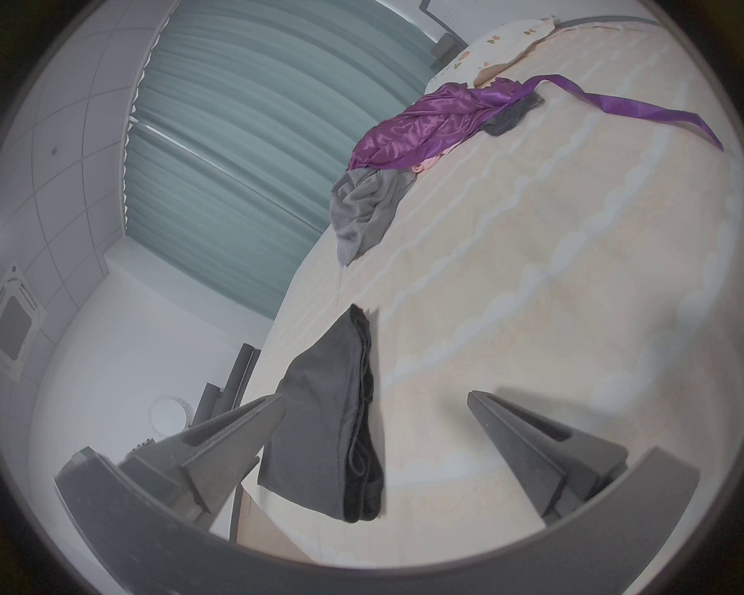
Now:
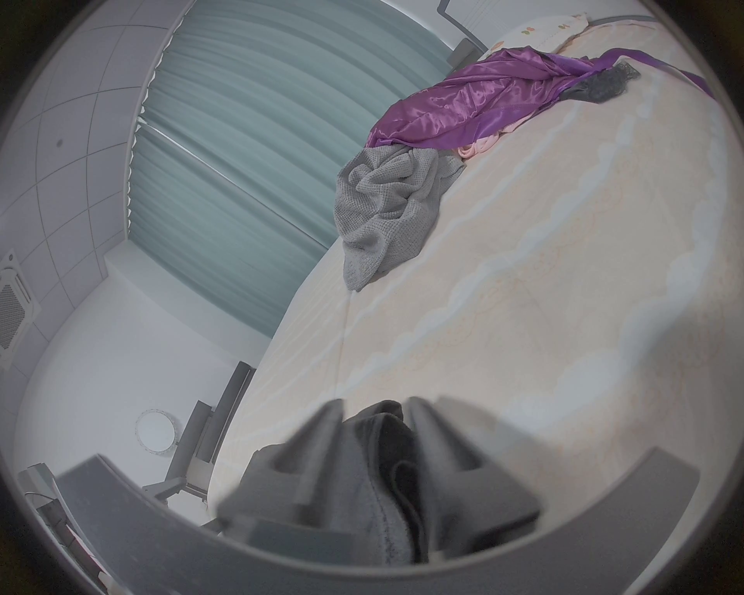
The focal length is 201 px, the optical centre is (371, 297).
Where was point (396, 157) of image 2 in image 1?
[368, 177]
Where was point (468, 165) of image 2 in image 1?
[417, 179]
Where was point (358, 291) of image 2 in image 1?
[347, 265]
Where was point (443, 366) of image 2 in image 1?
[379, 291]
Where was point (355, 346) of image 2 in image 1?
[345, 296]
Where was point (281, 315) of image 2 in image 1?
[281, 297]
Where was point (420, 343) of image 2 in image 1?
[373, 285]
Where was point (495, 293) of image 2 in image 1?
[401, 260]
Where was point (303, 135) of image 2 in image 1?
[295, 128]
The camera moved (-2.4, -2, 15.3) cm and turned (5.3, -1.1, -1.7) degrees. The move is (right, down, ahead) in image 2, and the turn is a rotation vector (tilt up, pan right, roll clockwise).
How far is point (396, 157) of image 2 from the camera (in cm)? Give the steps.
In image 1: (368, 177)
Lens distortion: too large to triangulate
Depth ≈ 22.2 cm
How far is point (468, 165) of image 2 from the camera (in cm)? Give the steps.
In image 1: (417, 179)
Lens distortion: too large to triangulate
Depth ≈ 22.1 cm
